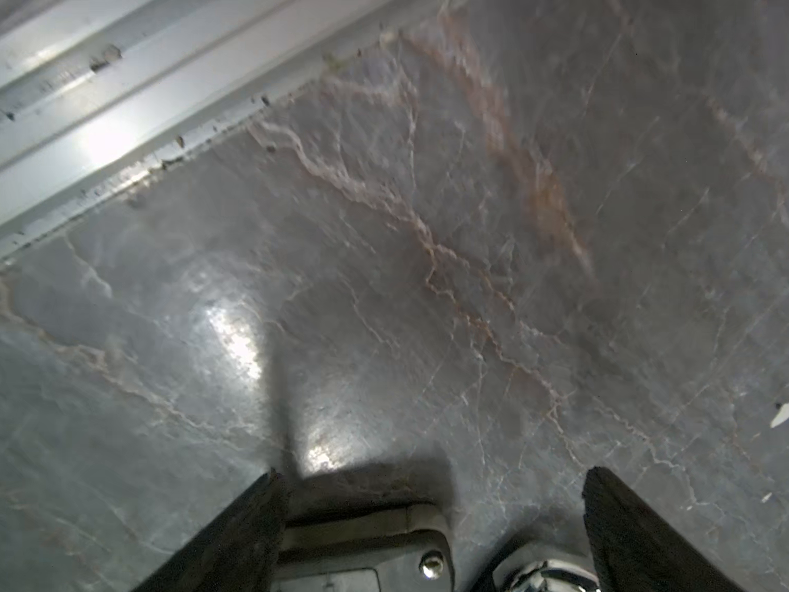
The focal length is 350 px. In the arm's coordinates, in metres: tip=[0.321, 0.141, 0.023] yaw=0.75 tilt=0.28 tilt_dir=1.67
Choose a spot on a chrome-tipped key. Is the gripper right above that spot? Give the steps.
Chrome-tipped key: at (547, 587)
Going straight down, the gripper lands at: (429, 466)
Offset right in the picture: about 0.035 m
Offset up in the picture: about -0.037 m
Picture right, in the arm's axes = (cos(yaw), sin(yaw)) = (cos(0.75), sin(0.75)) = (0.732, 0.682)
Picture up, in the arm's axes = (-sin(yaw), cos(yaw)) = (-0.682, 0.732)
Move = offset right * picture right + offset up * picture up = 0.035 * (0.732, 0.682) + (-0.037) * (-0.682, 0.732) = (0.051, -0.003) m
Target = tip + move = (0.321, 0.141) + (0.051, -0.003) = (0.372, 0.138) m
Distance to move = sqrt(0.051^2 + (-0.003)^2) = 0.051 m
Lined up (within 0.02 m)? 0.051 >= 0.02, so no
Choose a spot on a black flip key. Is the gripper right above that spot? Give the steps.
Black flip key: at (359, 565)
Going straight down, the gripper lands at: (429, 466)
Offset right in the picture: about -0.021 m
Offset up in the picture: about -0.014 m
Picture right, in the arm's axes = (cos(yaw), sin(yaw)) = (cos(0.75), sin(0.75)) = (0.732, 0.682)
Picture up, in the arm's axes = (-sin(yaw), cos(yaw)) = (-0.682, 0.732)
Move = offset right * picture right + offset up * picture up = -0.021 * (0.732, 0.682) + (-0.014) * (-0.682, 0.732) = (-0.006, -0.025) m
Target = tip + move = (0.321, 0.141) + (-0.006, -0.025) = (0.315, 0.116) m
Distance to move = sqrt((-0.006)^2 + (-0.025)^2) = 0.026 m
Lined up (within 0.02 m)? 0.026 >= 0.02, so no
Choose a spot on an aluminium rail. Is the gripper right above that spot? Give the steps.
Aluminium rail: at (74, 135)
Going straight down, the gripper lands at: (429, 466)
Offset right in the picture: about -0.075 m
Offset up in the picture: about 0.085 m
Picture right, in the arm's axes = (cos(yaw), sin(yaw)) = (cos(0.75), sin(0.75)) = (0.732, 0.682)
Picture up, in the arm's axes = (-sin(yaw), cos(yaw)) = (-0.682, 0.732)
Move = offset right * picture right + offset up * picture up = -0.075 * (0.732, 0.682) + 0.085 * (-0.682, 0.732) = (-0.113, 0.011) m
Target = tip + move = (0.321, 0.141) + (-0.113, 0.011) = (0.208, 0.152) m
Distance to move = sqrt((-0.113)^2 + 0.011^2) = 0.114 m
Lined up (within 0.02 m)? 0.114 >= 0.02, so no
